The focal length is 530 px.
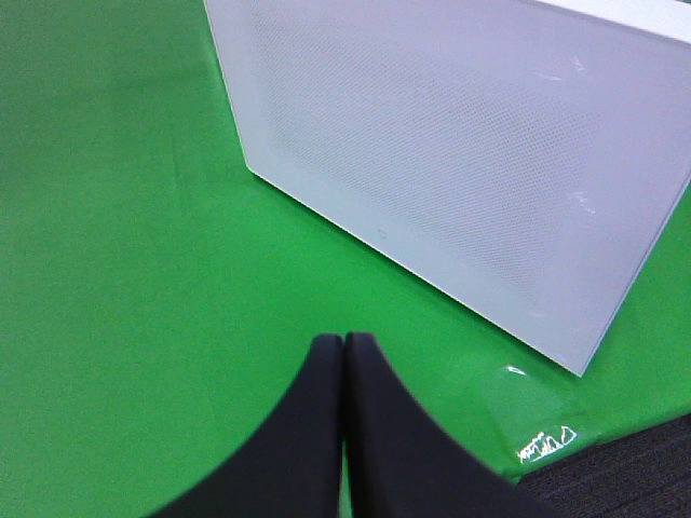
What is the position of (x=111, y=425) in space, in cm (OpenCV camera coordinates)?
(-16.1, 13.2, 37.3)

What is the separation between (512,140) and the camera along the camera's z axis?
0.921 ft

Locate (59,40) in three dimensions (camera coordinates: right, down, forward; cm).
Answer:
(-39.6, -27.2, 75.1)

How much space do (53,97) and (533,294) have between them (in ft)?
1.987

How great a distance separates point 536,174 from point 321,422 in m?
0.235

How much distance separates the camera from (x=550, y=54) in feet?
0.785

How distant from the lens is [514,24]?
24.3cm

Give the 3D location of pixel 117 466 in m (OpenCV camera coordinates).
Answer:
(-0.149, 0.152, 0.353)

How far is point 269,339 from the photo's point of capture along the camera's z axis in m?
0.408

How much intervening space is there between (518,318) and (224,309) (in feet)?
0.739

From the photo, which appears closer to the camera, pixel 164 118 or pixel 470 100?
pixel 470 100

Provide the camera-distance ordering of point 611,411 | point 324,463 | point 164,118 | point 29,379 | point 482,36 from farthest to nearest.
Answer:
point 164,118, point 29,379, point 611,411, point 482,36, point 324,463

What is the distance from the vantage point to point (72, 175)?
1.821 feet

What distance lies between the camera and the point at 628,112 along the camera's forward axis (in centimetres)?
22.8

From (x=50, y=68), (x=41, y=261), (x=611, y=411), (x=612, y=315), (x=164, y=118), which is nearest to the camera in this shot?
(x=612, y=315)

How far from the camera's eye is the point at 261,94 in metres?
0.433

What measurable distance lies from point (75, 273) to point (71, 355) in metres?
0.085

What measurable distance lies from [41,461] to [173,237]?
0.201 meters

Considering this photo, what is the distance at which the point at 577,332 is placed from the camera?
33.3 centimetres

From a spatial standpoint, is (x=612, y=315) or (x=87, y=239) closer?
(x=612, y=315)

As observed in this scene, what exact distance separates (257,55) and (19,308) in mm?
286

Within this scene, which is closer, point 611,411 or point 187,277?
point 611,411

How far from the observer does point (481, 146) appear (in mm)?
299
